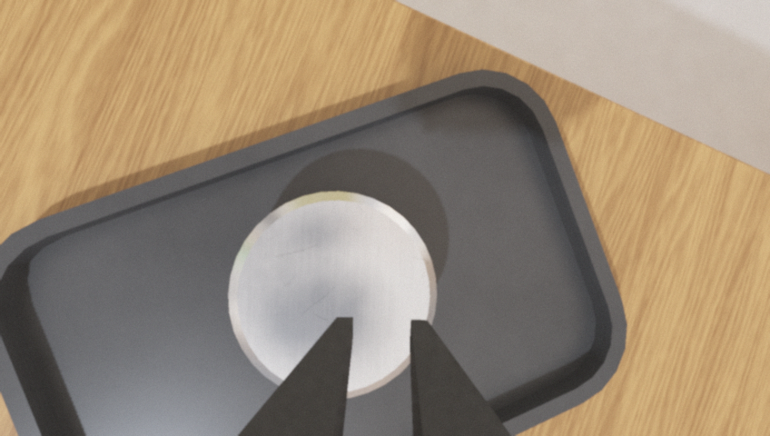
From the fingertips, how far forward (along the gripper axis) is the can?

0.063 m.

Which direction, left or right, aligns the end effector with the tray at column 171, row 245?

Left.

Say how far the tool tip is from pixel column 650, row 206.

0.196 m.

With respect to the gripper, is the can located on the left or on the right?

Left.

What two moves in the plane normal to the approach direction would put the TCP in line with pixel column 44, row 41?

0.154 m to the left / 0.067 m up.

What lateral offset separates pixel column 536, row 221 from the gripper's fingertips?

0.076 m to the right.

